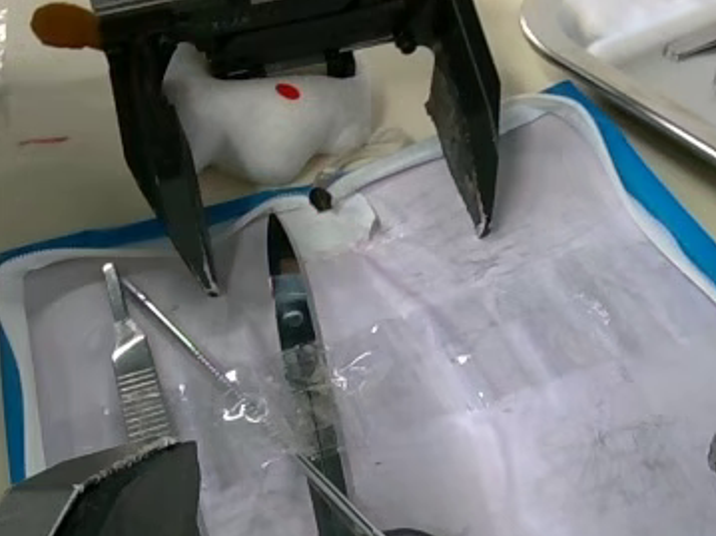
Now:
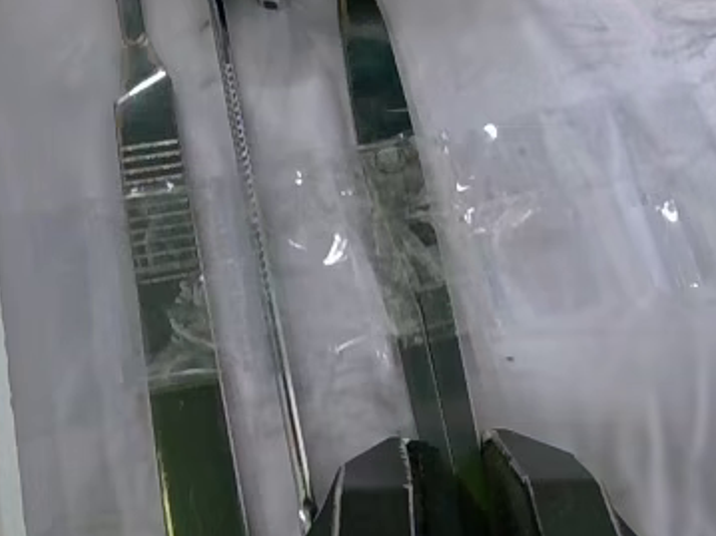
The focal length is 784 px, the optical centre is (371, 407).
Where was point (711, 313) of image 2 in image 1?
[507, 419]
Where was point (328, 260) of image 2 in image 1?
[255, 419]
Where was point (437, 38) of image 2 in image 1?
[316, 292]
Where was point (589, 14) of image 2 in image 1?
[410, 266]
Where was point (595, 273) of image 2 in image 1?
[429, 407]
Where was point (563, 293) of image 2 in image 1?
[409, 421]
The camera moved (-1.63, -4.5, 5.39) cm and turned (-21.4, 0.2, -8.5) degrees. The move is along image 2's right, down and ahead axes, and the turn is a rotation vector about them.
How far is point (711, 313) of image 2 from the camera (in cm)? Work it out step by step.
In image 1: (507, 419)
Lens distortion: small
Corrected for the turn = (507, 419) rotated by (21.4, -0.2, 8.5) degrees = (532, 137)
Shift in x = 532 − 711 = -179 px
Pixels from centre = 532 − 371 = 161 px
Depth = (focal length × move right − pixels from centre × move ahead) / shift = (784 × (-1.63) − 161 × 5.39) / (-179) = (-1277.92 − 867.79) / (-179) = -2145.71 / (-179) = 12.0 cm
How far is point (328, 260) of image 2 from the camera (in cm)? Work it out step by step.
In image 1: (255, 419)
Lens distortion: small
Corrected for the turn = (255, 419) rotated by (21.4, -0.2, 8.5) degrees = (266, 95)
Shift in y = 95 − 260 = -165 px
Pixels from centre = 95 − 407 = -312 px
Depth = (focal length × move down − pixels from centre × move ahead) / shift = (784 × (-4.5) − (-312) × 5.39) / (-165) = (-3528 − (-1681.68)) / (-165) = -1846.32 / (-165) = 11.2 cm
